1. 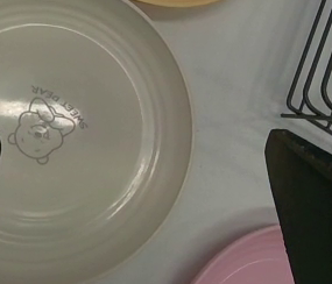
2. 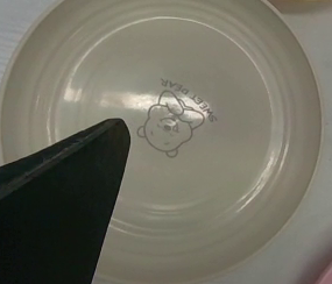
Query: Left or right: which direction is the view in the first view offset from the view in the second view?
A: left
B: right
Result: B
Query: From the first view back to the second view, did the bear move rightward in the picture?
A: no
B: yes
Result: B
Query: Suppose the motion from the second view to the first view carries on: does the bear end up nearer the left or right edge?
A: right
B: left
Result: B
